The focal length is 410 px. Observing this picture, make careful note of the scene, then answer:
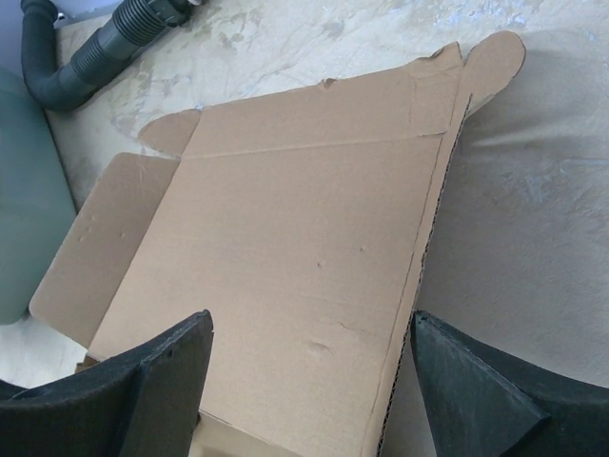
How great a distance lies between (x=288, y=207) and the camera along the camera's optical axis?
10.45 inches

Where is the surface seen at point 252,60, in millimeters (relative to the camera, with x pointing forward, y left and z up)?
(381, 47, 154)

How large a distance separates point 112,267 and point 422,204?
0.870 ft

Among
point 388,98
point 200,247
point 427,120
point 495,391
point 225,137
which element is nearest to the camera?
point 495,391

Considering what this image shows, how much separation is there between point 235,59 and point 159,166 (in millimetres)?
125

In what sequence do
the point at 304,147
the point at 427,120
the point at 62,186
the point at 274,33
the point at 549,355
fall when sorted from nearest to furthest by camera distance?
the point at 549,355
the point at 427,120
the point at 304,147
the point at 274,33
the point at 62,186

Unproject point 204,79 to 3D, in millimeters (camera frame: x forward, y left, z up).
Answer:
(422, 102, 151)

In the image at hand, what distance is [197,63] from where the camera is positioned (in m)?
0.44

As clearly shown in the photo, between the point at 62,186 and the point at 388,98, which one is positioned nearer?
the point at 388,98

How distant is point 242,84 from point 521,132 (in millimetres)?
251

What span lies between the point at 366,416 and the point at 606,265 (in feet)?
0.43

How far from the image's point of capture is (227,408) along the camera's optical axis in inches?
8.98

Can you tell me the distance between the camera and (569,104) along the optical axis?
0.21 m

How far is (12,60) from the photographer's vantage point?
738mm

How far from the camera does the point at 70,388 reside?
73 mm

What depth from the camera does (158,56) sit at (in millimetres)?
491

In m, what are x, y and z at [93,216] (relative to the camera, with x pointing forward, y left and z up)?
(0.357, 0.180, 0.010)

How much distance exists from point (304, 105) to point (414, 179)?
119 mm

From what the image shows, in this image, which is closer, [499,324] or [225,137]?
[499,324]

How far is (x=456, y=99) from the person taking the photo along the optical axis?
0.22 m

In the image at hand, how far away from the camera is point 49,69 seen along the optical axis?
65.2 centimetres

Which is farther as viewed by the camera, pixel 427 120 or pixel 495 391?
pixel 427 120

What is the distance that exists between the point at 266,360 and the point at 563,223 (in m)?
0.17
